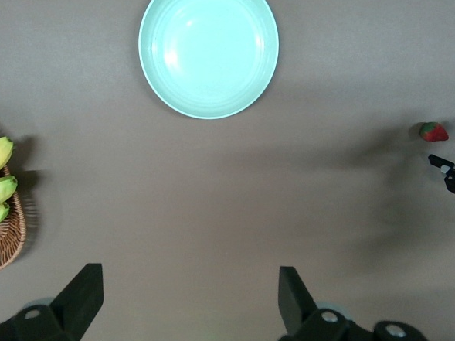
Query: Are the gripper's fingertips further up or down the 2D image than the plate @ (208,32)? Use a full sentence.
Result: The gripper's fingertips are further down in the 2D image.
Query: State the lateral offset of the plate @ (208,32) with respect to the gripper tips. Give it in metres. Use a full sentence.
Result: In the left-right direction, the plate is displaced from the claw by 0.008 meters to the right.
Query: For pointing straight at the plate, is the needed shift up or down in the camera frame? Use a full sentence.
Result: To point straight at the plate, the robot's hand shifts in its camera picture up.
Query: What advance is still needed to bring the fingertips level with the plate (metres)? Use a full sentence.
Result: In the pointing direction, the distance still to close between the jaws and the plate is 0.294 meters.
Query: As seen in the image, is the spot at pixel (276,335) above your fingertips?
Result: No.
